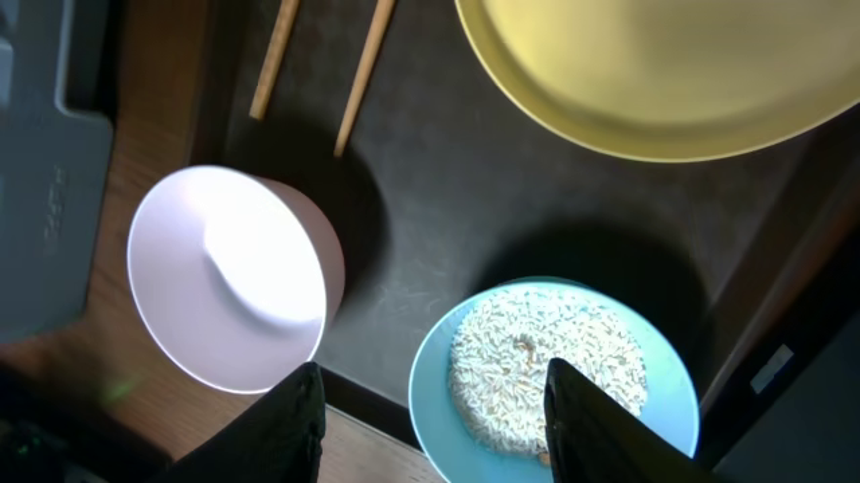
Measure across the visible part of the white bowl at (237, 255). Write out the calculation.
Physical size ≈ 11.3 cm
Opposite edges: (131, 227), (324, 323)
Apparent size = sqrt((324 - 131)^2 + (323 - 227)^2) = 216 px
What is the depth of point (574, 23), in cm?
19.4
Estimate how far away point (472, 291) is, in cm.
23.3
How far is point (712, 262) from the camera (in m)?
0.199
